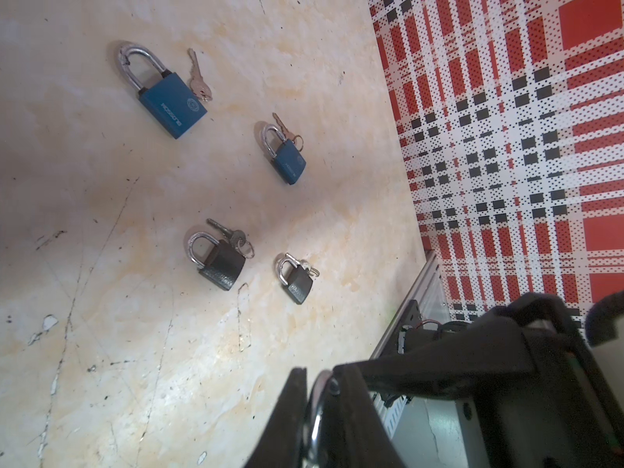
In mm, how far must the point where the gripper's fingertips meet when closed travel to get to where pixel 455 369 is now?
54

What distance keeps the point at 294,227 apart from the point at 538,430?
25.3cm

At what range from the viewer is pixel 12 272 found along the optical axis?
150 millimetres

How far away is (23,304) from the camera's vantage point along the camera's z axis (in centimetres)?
15.2

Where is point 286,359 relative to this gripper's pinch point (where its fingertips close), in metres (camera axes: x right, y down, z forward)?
(-0.030, 0.075, 0.189)

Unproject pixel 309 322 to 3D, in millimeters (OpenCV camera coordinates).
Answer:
(-2, 99, 316)

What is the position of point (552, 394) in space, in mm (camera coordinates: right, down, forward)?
(87, 54, 91)

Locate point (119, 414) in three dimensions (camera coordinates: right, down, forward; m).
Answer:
(-0.124, 0.109, 0.176)

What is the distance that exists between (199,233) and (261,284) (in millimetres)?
79

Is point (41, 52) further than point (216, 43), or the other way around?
point (216, 43)

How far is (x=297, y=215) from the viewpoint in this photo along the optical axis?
319 millimetres

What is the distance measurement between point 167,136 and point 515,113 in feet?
2.044

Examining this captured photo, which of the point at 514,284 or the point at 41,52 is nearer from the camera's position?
the point at 41,52

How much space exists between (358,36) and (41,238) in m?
0.542

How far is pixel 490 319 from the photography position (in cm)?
11.1

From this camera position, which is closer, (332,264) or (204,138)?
(204,138)

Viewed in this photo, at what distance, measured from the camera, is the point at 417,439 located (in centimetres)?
49.0

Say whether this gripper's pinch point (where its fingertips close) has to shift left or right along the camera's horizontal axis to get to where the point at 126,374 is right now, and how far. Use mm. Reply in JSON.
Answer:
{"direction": "left", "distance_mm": 127}

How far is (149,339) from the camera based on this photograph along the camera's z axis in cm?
19.3

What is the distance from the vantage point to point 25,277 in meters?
0.153

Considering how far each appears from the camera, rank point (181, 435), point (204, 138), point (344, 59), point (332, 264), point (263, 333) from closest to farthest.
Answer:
point (181, 435) → point (204, 138) → point (263, 333) → point (332, 264) → point (344, 59)

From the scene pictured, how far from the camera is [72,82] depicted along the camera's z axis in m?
0.176

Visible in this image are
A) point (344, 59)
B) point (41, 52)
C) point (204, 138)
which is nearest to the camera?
point (41, 52)

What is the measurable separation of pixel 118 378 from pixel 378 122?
1.722 ft

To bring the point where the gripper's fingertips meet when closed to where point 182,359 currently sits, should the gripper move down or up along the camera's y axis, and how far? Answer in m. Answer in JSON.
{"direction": "down", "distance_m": 0.040}

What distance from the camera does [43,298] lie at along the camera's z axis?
0.157m

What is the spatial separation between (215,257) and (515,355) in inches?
8.02
